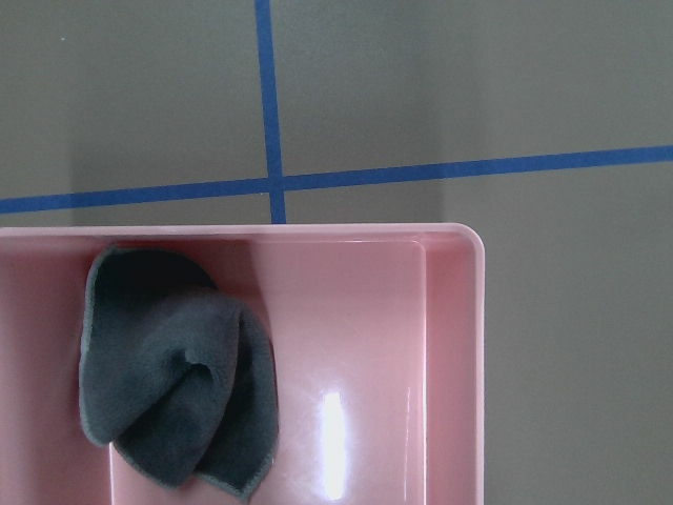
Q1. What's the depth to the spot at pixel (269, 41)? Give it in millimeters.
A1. 325 mm.

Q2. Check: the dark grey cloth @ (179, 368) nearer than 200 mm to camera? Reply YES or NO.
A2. NO.

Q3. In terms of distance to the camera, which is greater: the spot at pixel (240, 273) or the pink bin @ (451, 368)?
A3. The spot at pixel (240, 273) sits farther back.

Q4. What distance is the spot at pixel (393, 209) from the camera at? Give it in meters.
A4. About 0.329 m from the camera.

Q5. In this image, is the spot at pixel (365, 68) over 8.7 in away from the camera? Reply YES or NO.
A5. YES.

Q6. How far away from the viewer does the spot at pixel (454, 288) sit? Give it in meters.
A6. The camera is 0.268 m from the spot at pixel (454, 288).

